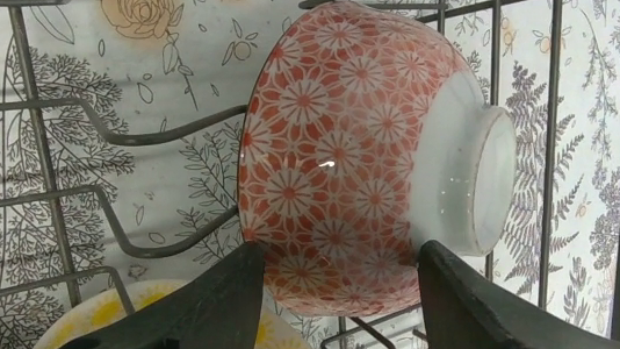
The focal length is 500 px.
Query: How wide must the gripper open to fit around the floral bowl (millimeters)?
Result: 88mm
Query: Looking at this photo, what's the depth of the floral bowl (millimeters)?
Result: 136mm
